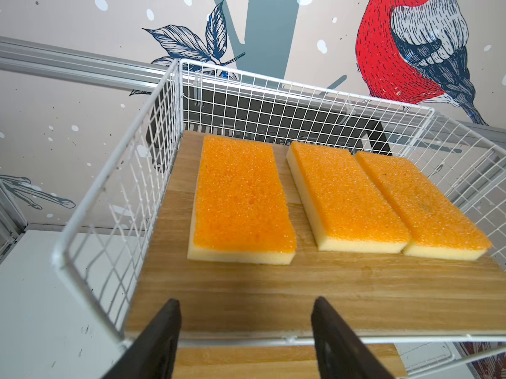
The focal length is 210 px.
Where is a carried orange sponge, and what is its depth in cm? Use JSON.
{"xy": [354, 223], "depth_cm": 16.0}
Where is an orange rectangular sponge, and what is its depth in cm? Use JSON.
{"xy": [243, 229], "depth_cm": 13.7}
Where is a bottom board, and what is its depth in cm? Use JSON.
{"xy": [392, 294], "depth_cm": 14.6}
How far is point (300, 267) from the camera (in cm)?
14.8
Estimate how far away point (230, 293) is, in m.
0.126
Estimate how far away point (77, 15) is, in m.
0.330
